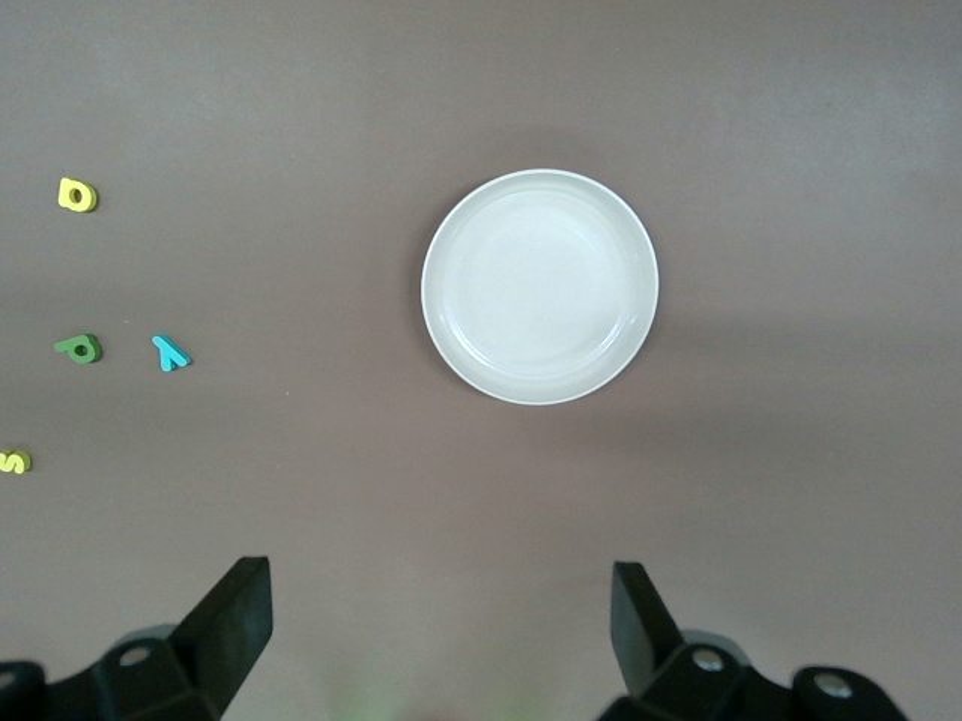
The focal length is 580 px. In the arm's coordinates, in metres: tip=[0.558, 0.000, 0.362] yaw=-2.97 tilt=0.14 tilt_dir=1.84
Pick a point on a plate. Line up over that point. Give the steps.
Plate: at (538, 281)
Where the gripper would land: (462, 327)
Error right in the image ≈ 0.067 m
Error up in the image ≈ 0.039 m
Image right, in the arm's axes = (cos(yaw), sin(yaw)) = (cos(-2.97), sin(-2.97)) = (-0.985, -0.171)
Image up, in the arm's axes = (-sin(yaw), cos(yaw)) = (0.171, -0.985)
Move = error right · image right + error up · image up = 0.067 · (-0.985, -0.171) + 0.039 · (0.171, -0.985) = (-0.059, -0.050) m
Goal = tip + move = (0.558, 0.000) + (-0.059, -0.050) = (0.499, -0.050) m
Length of the move = √((-0.059)² + (-0.050)²) = 0.077 m
Lined up before the move (within 0.02 m)? 0.077 ≥ 0.02, so no
